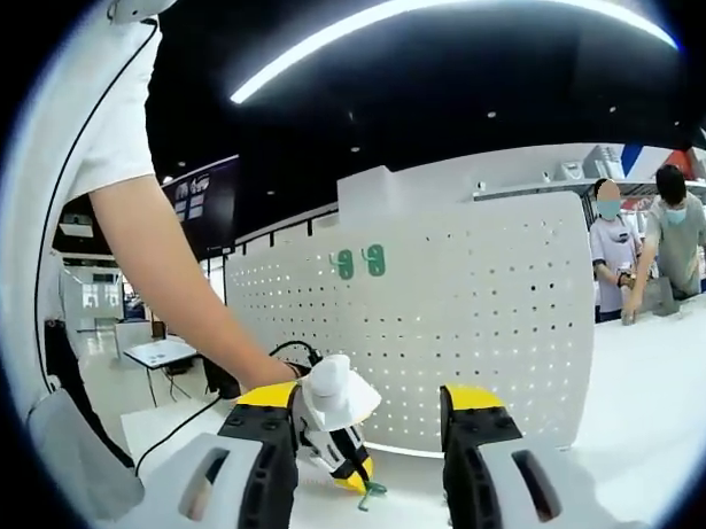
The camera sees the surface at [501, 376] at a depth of 24.4 centimeters.
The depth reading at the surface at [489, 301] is 26.2 centimeters.
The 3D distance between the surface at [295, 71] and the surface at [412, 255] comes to 223.0 centimeters.
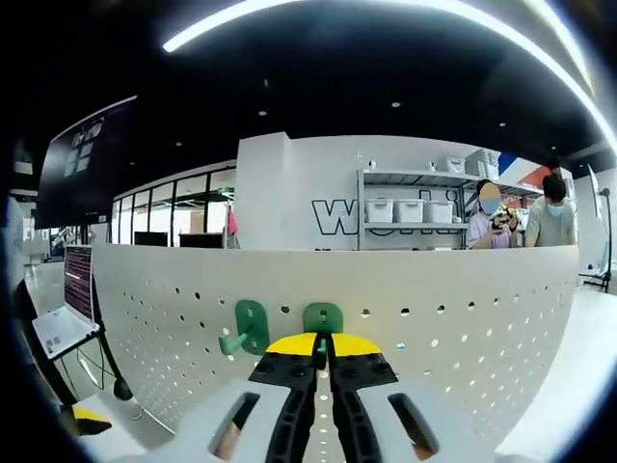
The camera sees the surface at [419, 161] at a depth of 238.4 centimeters.
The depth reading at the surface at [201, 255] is 13.5 centimeters.
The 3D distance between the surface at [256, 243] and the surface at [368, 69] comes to 244.8 centimeters.
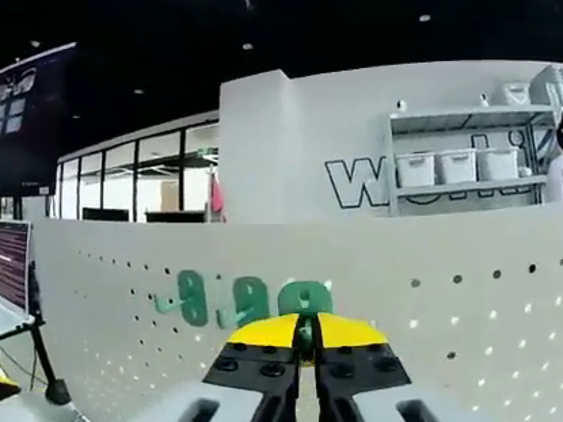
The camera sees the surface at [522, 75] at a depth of 186.1 centimeters.
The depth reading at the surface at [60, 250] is 29.3 centimeters.
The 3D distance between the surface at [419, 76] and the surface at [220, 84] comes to 219.0 centimeters.
